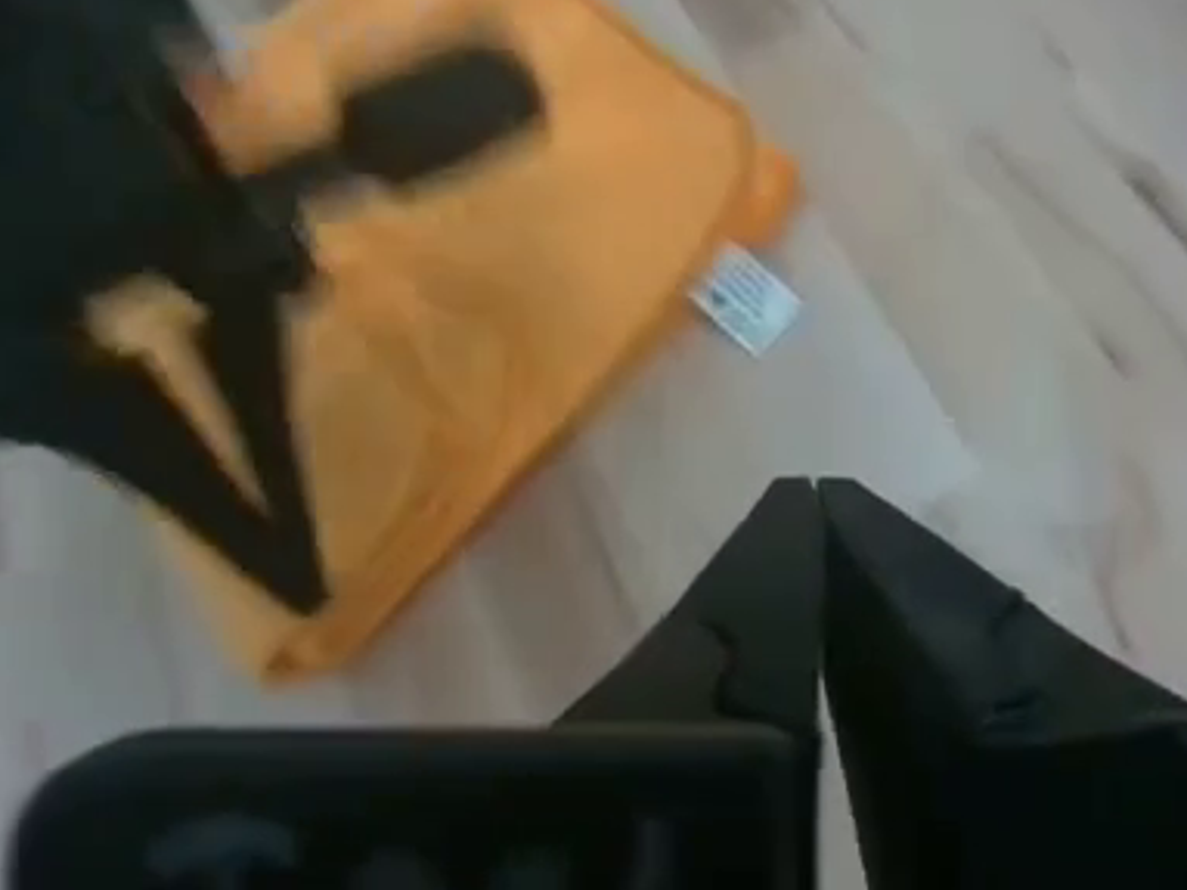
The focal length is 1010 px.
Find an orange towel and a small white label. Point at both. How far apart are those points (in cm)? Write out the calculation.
Orange towel: at (503, 286), depth ≈ 30.4 cm
Small white label: at (745, 299), depth ≈ 28.9 cm
Gap across the image ≈ 7.3 cm
Depth gap = 30.4 − 28.9 = 1.5 cm
Straight-line distance = √(gap across the image² + depth gap²) = √(7.3² + 1.5²) = 7.5 cm
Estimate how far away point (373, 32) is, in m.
0.350
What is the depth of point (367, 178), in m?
0.226
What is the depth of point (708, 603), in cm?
7.4
